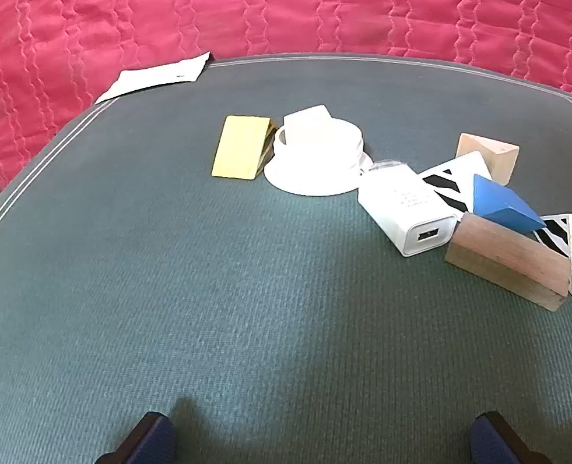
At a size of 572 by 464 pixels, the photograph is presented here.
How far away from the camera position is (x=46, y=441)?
0.101 meters

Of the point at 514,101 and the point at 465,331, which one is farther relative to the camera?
the point at 514,101

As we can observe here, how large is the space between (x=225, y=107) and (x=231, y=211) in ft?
0.562

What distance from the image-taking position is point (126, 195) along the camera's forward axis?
22.3 centimetres

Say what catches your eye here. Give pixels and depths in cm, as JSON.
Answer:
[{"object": "mat", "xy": [205, 310], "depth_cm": 14.4}, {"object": "blocks", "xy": [509, 257], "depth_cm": 13.6}]

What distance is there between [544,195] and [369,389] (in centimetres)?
18.6

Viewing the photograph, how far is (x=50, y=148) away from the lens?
13.09 inches

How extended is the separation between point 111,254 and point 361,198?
13.5 centimetres

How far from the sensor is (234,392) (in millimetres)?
115

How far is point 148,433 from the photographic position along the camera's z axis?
86mm

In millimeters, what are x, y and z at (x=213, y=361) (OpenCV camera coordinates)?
(-28, 47, 125)

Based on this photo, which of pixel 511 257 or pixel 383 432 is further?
pixel 511 257

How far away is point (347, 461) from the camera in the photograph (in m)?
0.093

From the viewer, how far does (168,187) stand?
8.77 inches

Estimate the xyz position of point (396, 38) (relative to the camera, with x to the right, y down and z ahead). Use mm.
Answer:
(146, -290, 452)

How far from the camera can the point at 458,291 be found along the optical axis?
140 millimetres

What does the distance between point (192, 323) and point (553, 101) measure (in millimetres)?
516

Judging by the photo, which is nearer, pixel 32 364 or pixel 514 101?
pixel 32 364
